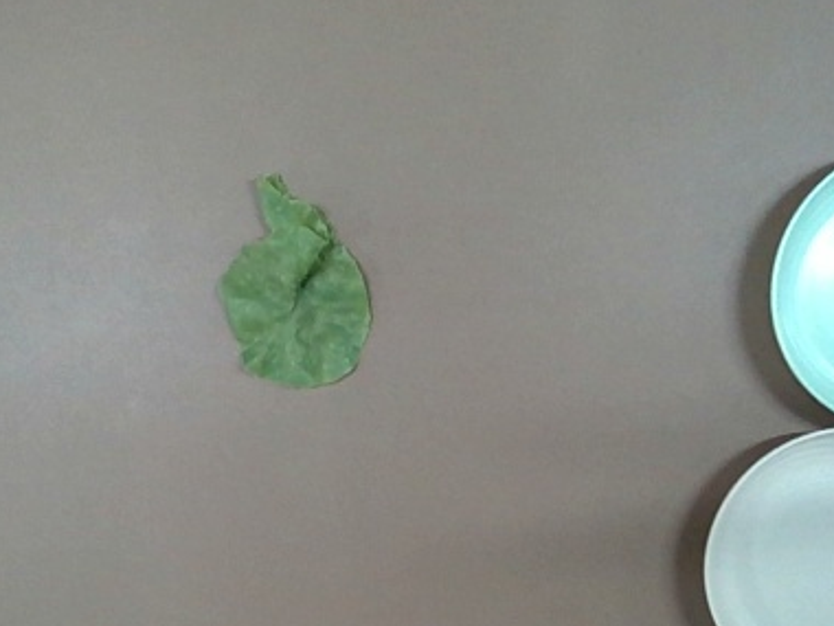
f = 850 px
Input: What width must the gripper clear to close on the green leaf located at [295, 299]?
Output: 103 mm.
